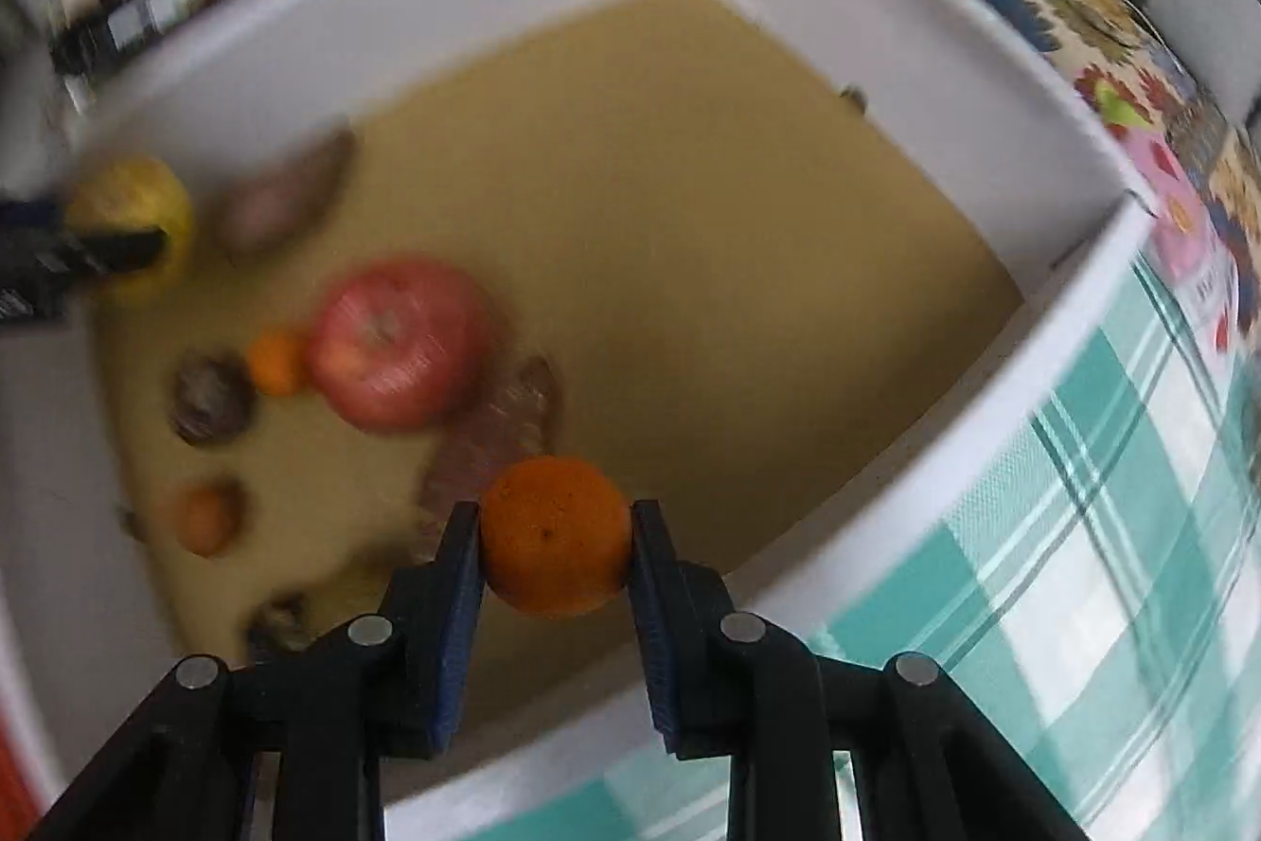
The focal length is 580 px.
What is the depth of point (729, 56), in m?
0.293
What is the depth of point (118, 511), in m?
0.222
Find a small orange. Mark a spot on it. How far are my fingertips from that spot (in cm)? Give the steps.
Where the fingertips would meet: pixel (557, 530), depth: about 12.9 cm
Small orange: pixel (556, 536), depth: about 10.5 cm
Forward = object depth - fingertip depth = 10.5 - 12.9 = -2.4 cm
Right of the fingertips: about 0.0 cm
Down from the fingertips: about -0.6 cm
Straight-line distance = sqrt(forward^2 + right^2 + down^2) = sqrt((-2.4)^2 + 0.0^2 + (-0.6)^2) = 2.5 cm
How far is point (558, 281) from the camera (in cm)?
25.1
